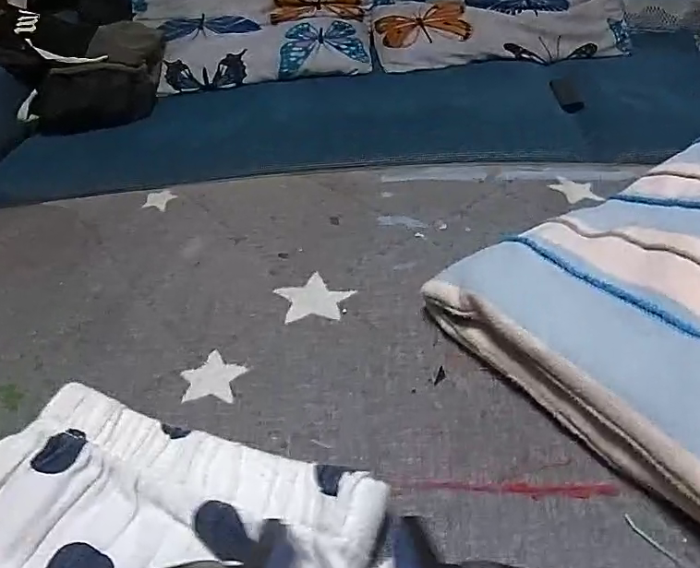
In this image, the depth of the surface at column 373, row 402 is roughly 21 centimeters.
The surface at column 6, row 158 is farther from the camera than the surface at column 373, row 517 by 111 centimeters.
The distance separating the surface at column 373, row 517 and the surface at column 373, row 402 is roughly 5 centimeters.
In the comparison between the surface at column 293, row 158 and the surface at column 174, row 542, the closer to the camera is the surface at column 174, row 542.
The range from the camera to the surface at column 374, row 522 is 17 centimeters.
The distance between the lens and the surface at column 297, row 120 is 124 centimeters.
